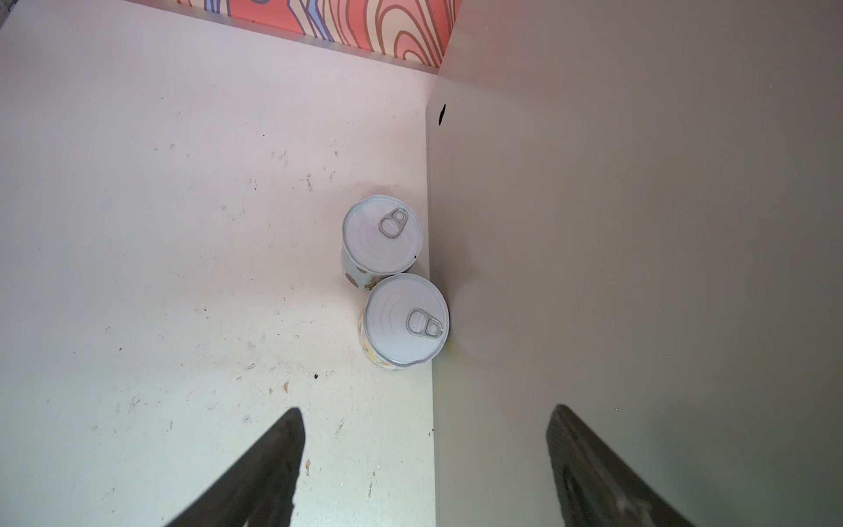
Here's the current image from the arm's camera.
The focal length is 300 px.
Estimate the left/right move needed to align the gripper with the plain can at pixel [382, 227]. left: 3.5 centimetres
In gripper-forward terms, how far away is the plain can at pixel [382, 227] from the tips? 19.5 centimetres
